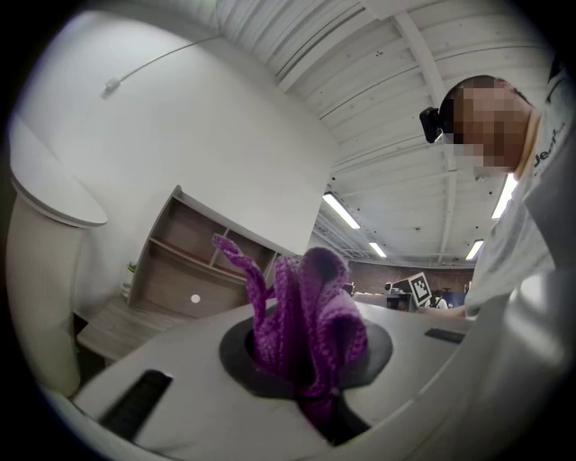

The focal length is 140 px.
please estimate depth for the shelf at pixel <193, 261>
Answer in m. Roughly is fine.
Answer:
0.6
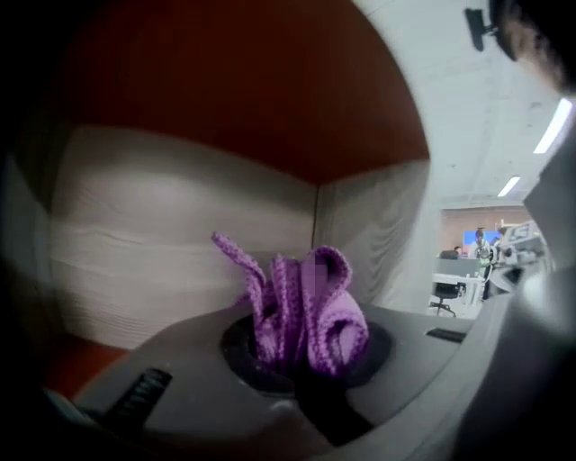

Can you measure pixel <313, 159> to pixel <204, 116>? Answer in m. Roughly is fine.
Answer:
0.1
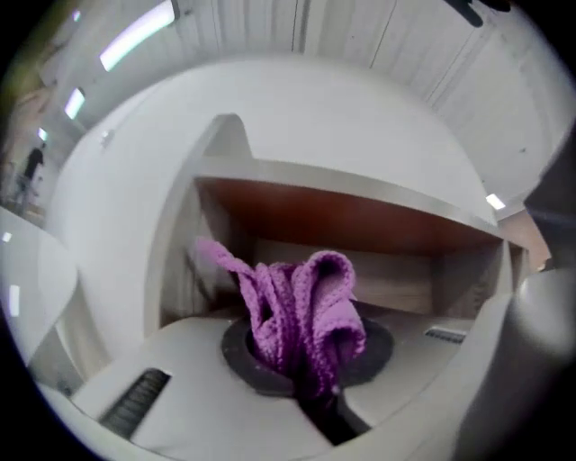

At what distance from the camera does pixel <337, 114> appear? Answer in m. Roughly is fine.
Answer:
0.3
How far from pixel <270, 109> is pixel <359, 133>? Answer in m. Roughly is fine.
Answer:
0.2
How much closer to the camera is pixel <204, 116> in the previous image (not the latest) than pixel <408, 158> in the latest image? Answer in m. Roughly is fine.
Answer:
0.2
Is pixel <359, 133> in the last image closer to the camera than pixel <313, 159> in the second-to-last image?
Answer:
no
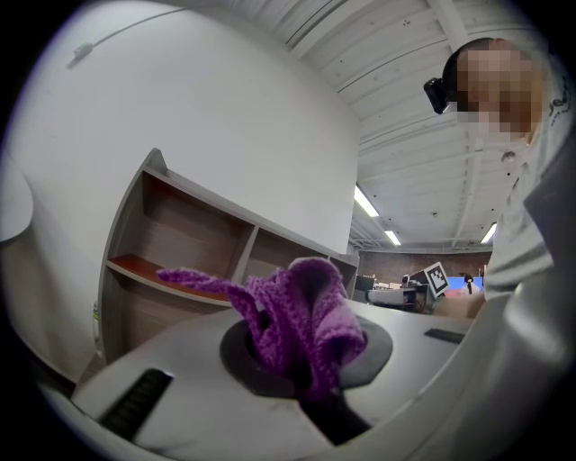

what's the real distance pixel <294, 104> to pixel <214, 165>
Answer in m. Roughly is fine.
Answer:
0.7
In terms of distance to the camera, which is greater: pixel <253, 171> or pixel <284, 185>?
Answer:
pixel <284, 185>
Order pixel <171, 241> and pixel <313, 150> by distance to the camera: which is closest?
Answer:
pixel <171, 241>
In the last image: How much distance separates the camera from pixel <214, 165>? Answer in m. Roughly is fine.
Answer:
0.4
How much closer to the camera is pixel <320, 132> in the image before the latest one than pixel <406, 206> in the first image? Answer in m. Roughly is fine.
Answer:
1.8
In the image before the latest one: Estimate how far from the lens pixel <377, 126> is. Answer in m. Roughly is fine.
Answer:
0.3
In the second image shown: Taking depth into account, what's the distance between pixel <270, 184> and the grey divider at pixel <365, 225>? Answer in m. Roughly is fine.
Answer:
0.1
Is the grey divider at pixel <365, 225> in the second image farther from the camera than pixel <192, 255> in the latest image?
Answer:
no
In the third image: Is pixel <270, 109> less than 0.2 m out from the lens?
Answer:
no
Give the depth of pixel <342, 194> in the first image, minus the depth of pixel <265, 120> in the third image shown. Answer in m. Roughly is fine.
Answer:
2.3
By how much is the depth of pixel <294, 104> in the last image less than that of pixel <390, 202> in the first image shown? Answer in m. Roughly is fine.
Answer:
1.5
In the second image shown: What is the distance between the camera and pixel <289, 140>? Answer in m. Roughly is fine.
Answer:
0.1
